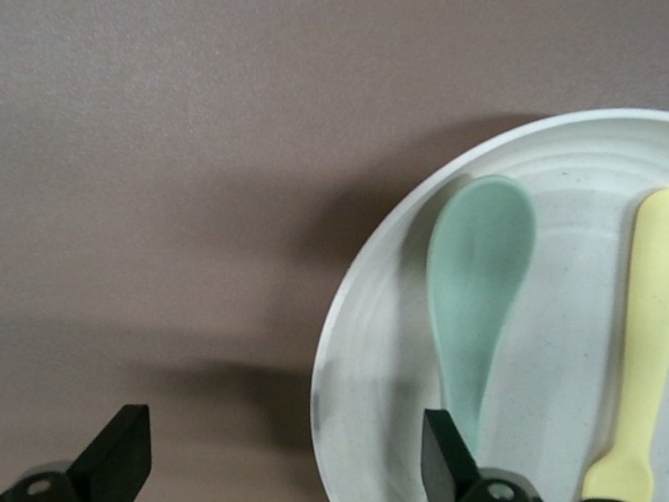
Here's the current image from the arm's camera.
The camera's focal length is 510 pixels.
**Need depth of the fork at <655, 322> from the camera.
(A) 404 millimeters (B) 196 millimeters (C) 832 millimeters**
(B) 196 millimeters

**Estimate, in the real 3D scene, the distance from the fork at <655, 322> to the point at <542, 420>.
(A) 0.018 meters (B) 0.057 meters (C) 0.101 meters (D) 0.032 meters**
(B) 0.057 meters

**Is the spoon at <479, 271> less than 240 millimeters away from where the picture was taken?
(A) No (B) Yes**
(B) Yes

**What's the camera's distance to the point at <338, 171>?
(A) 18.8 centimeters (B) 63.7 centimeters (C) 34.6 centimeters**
(A) 18.8 centimeters

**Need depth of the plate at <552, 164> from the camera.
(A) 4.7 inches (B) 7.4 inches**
(B) 7.4 inches

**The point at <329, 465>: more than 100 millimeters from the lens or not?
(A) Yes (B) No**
(A) Yes

